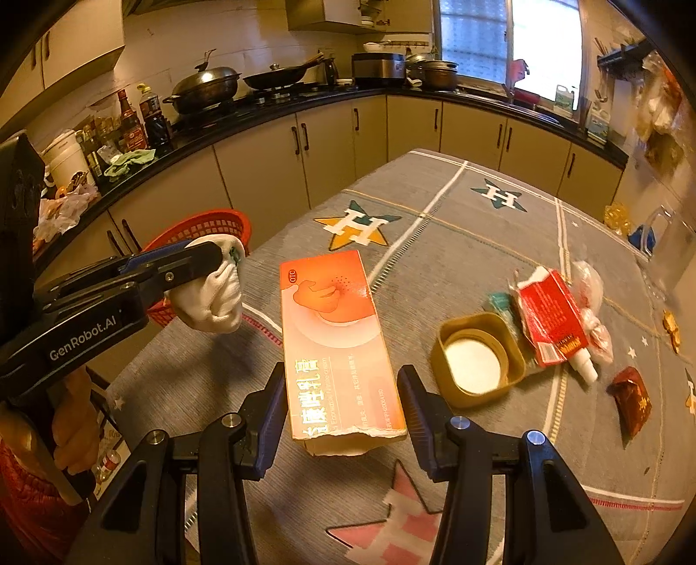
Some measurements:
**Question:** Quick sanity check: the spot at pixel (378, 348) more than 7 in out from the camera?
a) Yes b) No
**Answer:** b)

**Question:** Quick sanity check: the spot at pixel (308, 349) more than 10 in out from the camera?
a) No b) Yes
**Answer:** a)

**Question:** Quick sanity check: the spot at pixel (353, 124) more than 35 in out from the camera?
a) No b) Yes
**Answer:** b)

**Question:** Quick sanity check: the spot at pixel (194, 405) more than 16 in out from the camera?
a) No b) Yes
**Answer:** a)

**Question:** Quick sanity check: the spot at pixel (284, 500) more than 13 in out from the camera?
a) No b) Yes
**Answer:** a)

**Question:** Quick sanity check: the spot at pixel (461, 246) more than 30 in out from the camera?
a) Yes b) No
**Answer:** b)

